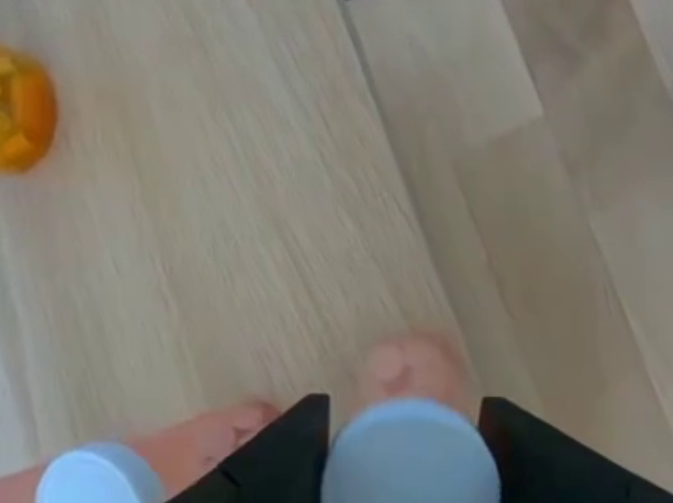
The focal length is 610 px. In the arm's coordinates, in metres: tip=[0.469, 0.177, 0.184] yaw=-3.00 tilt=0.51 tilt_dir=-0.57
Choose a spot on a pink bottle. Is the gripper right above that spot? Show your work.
Pink bottle: at (407, 481)
Where the gripper would land: (408, 425)
Gap right in the image ≈ 0.005 m
Gap up in the image ≈ -0.005 m
Image right, in the arm's axes = (cos(yaw), sin(yaw)) = (cos(-3.00), sin(-3.00)) = (-0.990, -0.141)
Image up, in the arm's axes = (-sin(yaw), cos(yaw)) = (0.141, -0.990)
Move = gap right × image right + gap up × image up = 0.005 × (-0.990, -0.141) + (-0.005) × (0.141, -0.990) = (-0.006, 0.004) m
New position = tip + move = (0.469, 0.177) + (-0.006, 0.004) = (0.463, 0.181) m
Length of the move = √((-0.006)² + 0.004²) = 0.007 m
Lined up (within 0.02 m)? 0.007 < 0.02, so yes
